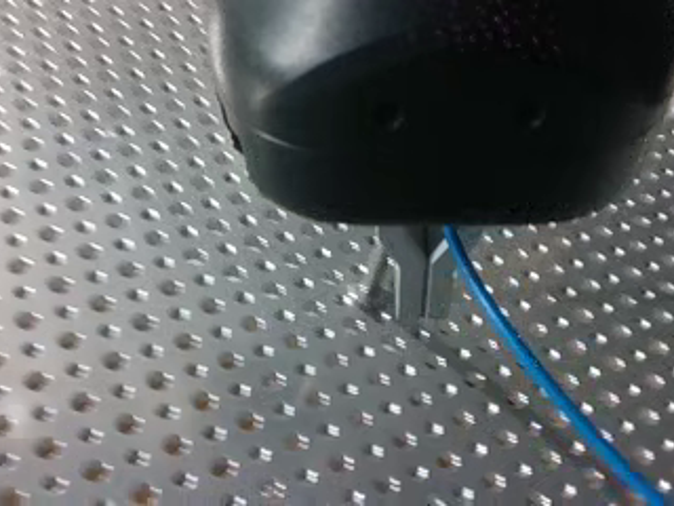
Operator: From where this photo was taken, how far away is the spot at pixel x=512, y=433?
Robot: 26.9 cm
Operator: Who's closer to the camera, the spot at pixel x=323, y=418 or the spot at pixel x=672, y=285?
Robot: The spot at pixel x=323, y=418
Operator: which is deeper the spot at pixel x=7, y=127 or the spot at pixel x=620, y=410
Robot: The spot at pixel x=7, y=127
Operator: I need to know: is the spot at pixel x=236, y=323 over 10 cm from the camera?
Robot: Yes
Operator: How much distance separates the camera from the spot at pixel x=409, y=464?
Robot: 25.5 cm
